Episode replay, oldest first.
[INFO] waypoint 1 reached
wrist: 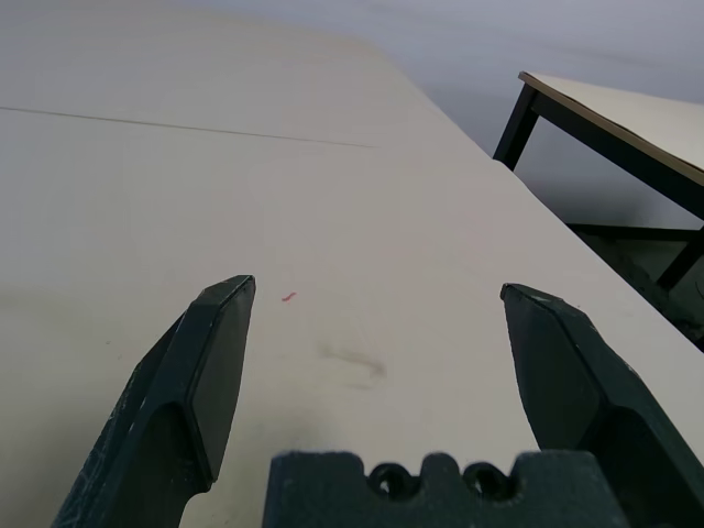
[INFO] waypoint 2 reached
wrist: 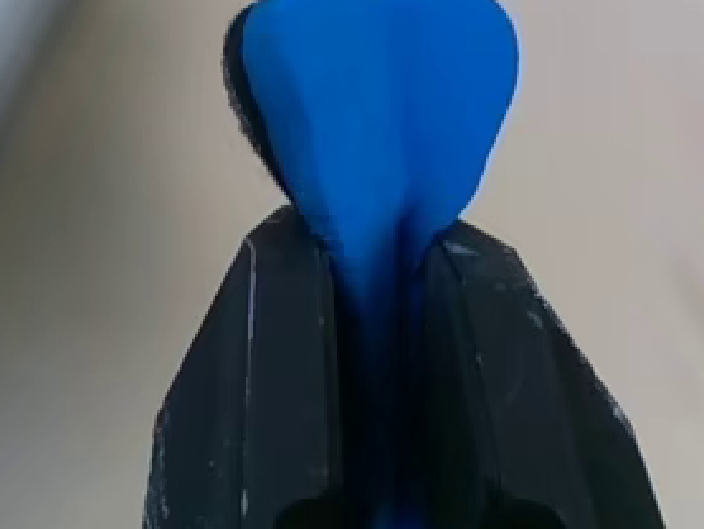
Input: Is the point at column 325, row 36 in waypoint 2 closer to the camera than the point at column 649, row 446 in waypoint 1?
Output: Nope.
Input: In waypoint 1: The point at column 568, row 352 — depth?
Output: 0.091m.
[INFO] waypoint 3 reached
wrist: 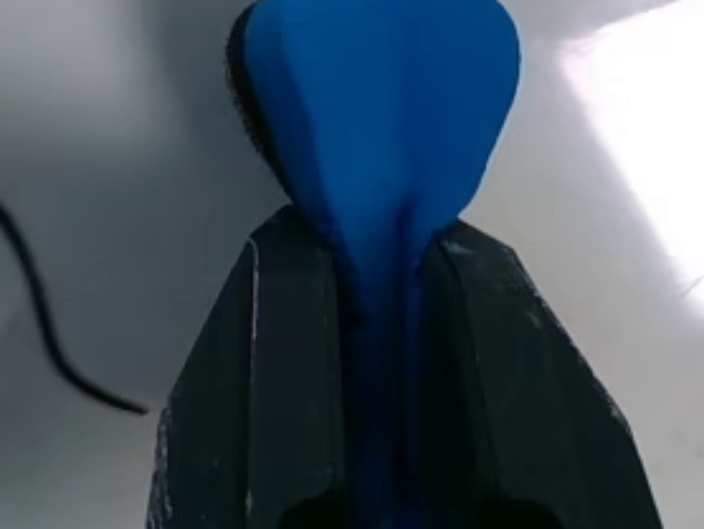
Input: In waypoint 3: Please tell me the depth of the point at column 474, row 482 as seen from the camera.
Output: 0.082m.
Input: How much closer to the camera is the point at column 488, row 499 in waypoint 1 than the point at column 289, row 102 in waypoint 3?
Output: 0.046m.
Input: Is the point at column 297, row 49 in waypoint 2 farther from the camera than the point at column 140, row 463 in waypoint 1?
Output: Yep.
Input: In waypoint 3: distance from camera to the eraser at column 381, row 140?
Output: 0.109m.
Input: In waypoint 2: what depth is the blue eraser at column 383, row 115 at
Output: 0.110m.
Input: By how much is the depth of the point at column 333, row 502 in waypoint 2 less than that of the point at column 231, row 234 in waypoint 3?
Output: 0.072m.
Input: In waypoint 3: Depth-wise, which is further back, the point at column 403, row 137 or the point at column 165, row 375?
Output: The point at column 165, row 375.
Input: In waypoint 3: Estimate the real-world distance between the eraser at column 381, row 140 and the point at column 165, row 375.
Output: 0.064m.
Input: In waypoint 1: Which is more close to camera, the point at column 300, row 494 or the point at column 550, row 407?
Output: The point at column 300, row 494.
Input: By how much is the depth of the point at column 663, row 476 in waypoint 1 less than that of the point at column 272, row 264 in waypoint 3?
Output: 0.031m.
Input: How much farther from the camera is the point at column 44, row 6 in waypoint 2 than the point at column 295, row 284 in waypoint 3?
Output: 0.080m.
